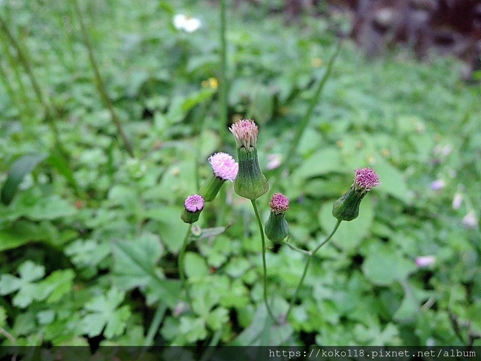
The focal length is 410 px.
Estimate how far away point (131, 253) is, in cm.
10.0
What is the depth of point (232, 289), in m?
0.103
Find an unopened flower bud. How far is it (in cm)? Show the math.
Position in the image: (247, 161)
Edge pixels: (243, 119), (252, 198)
Span in pixels = √((252 - 243)² + (198 - 119)²) = 80 px
Real span ≈ 1.3 cm
Distance = focal length · real span / span in pixels = 410 · 1.3 / 80 = 6.7 cm
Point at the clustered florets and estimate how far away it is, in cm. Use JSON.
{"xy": [245, 133], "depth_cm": 6.6}
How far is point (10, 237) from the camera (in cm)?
10.0
